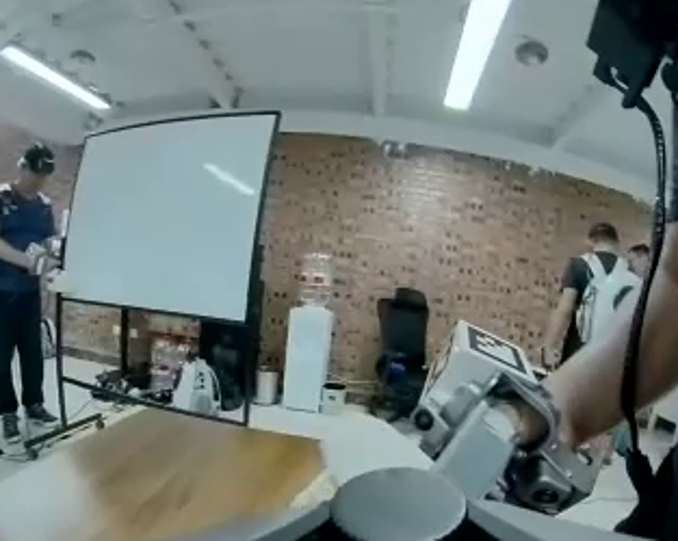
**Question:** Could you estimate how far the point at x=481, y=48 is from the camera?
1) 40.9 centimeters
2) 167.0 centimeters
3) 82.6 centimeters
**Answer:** 2

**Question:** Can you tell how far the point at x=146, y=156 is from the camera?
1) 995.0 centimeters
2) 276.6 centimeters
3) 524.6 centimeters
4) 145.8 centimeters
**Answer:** 4

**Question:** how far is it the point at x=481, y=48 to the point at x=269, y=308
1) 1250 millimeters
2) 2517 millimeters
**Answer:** 2

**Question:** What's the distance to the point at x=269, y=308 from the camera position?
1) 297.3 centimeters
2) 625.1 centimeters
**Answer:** 1

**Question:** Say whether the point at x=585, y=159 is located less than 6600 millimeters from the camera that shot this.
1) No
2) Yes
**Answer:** 2

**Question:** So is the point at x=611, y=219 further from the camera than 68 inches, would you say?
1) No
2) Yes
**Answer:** 2

